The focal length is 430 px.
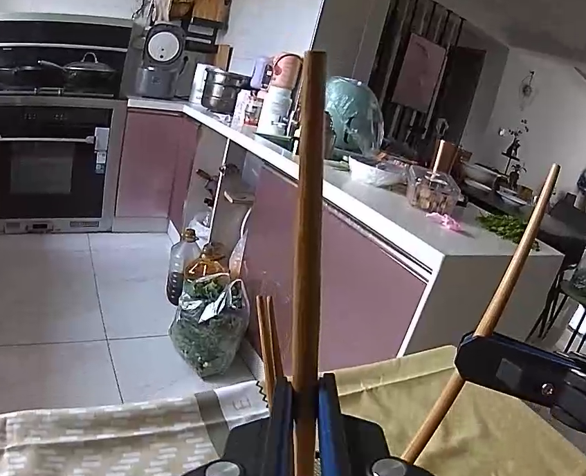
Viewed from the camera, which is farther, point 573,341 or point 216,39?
point 573,341

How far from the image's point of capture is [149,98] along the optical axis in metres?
2.287

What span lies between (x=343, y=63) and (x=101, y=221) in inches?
63.39

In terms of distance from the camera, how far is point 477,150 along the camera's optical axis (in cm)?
450.0

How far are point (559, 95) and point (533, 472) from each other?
19.010ft

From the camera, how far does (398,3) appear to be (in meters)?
3.336

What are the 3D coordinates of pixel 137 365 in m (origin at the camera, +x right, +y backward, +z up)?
(-0.580, -1.455, -0.462)

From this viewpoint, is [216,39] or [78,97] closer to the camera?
[78,97]

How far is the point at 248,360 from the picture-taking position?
1573 millimetres

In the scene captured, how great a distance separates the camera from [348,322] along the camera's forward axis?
1.052 metres

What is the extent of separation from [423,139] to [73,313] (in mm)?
3415

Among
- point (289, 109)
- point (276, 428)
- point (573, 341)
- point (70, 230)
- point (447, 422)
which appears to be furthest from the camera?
point (573, 341)

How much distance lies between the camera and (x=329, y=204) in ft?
3.722

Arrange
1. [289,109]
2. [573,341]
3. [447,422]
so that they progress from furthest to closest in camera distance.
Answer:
[573,341], [289,109], [447,422]

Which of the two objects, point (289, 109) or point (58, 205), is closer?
point (289, 109)

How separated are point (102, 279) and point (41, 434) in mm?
1780

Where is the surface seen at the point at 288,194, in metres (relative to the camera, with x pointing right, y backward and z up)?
(-0.013, -1.330, 0.135)

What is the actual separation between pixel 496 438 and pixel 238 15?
2.771m

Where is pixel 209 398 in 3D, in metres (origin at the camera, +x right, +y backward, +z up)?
(-0.085, -0.404, -0.160)

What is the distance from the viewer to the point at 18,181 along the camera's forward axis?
6.570 feet

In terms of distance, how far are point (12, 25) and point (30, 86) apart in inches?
20.19

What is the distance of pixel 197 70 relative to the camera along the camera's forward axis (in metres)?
2.450

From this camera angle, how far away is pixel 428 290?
82.5cm
